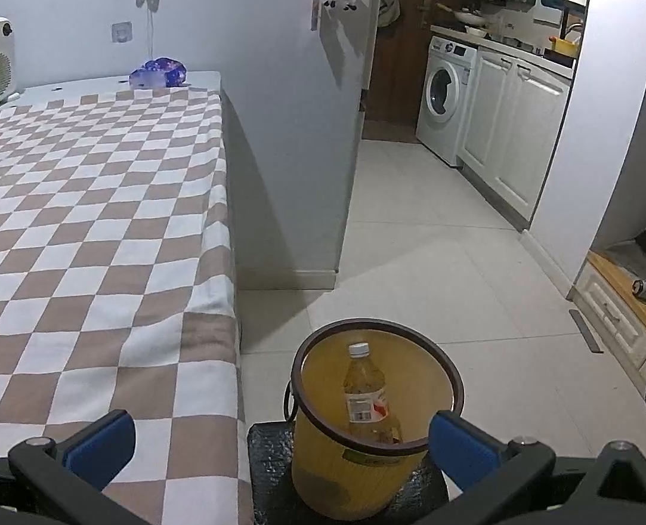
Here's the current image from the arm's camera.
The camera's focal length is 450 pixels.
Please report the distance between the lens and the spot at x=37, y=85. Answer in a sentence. The distance between the lens and the spot at x=37, y=85 is 1.01 m.
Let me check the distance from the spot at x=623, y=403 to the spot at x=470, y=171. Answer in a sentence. The actual distance between the spot at x=623, y=403 and the spot at x=470, y=171 is close to 1.78 m.
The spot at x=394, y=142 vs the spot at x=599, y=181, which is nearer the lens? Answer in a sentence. The nearer to the camera, of the spot at x=394, y=142 and the spot at x=599, y=181, is the spot at x=599, y=181.
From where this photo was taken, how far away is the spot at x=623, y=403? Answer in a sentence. Seen from the camera, the spot at x=623, y=403 lies at a depth of 1.29 m.
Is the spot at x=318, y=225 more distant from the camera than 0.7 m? yes
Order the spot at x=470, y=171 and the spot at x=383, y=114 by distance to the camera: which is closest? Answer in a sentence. Looking at the spot at x=470, y=171 and the spot at x=383, y=114, what sits nearer the lens is the spot at x=470, y=171.
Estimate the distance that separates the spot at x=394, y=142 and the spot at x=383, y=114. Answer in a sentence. Measured in 3D, the distance from the spot at x=394, y=142 to the spot at x=383, y=114 is 0.38 m.
